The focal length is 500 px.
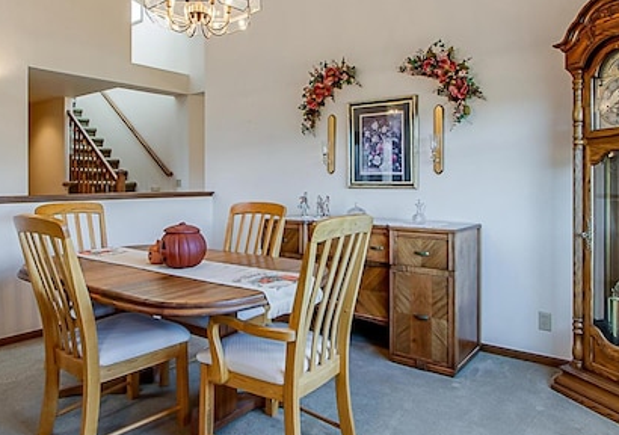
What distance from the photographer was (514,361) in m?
3.18

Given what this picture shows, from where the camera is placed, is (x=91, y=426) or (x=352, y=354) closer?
(x=91, y=426)

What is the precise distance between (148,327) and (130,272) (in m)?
0.26

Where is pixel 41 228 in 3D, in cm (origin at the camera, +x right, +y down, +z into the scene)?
(-101, 4, 187)

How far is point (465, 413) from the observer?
2.49 meters

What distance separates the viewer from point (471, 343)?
10.6 ft

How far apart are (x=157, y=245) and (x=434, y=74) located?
2.17 meters

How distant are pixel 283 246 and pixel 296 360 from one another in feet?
6.55

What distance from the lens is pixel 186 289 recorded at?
6.60ft

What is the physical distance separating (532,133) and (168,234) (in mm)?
2268

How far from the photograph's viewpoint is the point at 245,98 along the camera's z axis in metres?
4.61

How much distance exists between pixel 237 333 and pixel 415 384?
1173 millimetres

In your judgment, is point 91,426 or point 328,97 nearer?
point 91,426

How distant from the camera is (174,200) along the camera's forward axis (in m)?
4.58

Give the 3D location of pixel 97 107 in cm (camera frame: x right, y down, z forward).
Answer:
(-358, -185, 827)

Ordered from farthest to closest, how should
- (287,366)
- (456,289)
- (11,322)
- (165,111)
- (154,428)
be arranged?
(165,111) → (11,322) → (456,289) → (154,428) → (287,366)

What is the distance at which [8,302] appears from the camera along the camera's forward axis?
138 inches

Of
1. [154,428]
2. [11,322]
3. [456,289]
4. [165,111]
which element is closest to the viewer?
[154,428]

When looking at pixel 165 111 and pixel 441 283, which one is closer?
pixel 441 283

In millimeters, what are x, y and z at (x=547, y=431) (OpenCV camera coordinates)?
(1072, 960, 2302)

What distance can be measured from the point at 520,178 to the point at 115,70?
4817 millimetres

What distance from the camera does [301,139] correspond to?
167 inches

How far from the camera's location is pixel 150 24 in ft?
23.2
